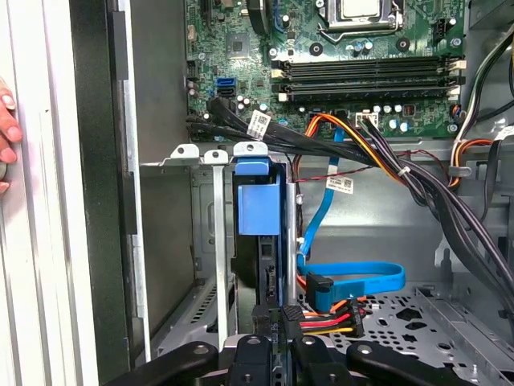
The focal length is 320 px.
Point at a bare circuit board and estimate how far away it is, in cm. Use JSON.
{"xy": [239, 64], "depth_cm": 29.6}
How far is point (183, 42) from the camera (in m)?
0.294
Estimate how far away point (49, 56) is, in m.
0.337
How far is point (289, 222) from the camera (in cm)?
17.5
